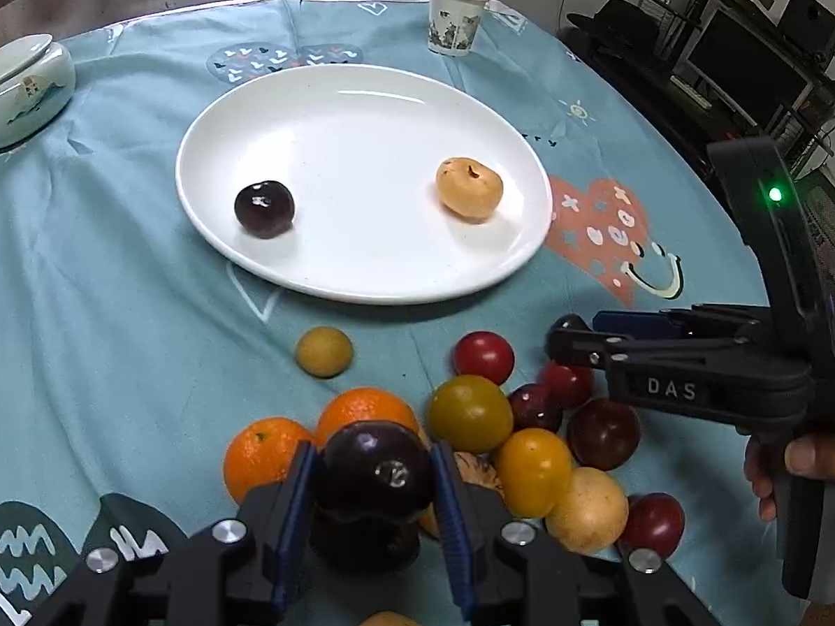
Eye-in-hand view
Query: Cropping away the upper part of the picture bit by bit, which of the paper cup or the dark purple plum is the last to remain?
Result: The dark purple plum
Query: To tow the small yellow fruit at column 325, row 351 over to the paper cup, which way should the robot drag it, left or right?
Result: Right
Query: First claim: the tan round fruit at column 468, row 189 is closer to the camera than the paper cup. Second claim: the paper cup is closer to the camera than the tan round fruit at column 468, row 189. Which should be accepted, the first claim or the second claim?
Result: The first claim
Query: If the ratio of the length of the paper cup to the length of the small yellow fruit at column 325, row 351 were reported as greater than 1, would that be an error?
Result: No
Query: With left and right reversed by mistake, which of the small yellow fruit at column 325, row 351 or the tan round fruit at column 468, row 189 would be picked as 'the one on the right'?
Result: The small yellow fruit
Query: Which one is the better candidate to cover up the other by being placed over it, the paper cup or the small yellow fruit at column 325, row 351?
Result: The paper cup
